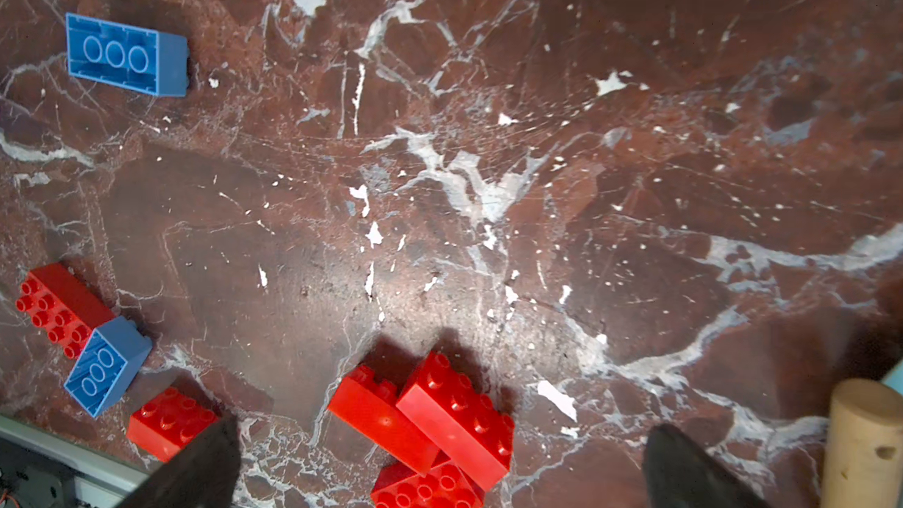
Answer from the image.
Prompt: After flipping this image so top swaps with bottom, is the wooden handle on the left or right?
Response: Right

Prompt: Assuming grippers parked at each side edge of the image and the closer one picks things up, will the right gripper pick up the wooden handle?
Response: Yes

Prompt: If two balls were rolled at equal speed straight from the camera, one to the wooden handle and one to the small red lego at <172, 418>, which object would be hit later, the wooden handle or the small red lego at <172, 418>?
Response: The small red lego

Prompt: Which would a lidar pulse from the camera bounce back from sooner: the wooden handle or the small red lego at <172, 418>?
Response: The wooden handle

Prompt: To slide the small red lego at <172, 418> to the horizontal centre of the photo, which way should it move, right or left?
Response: Right

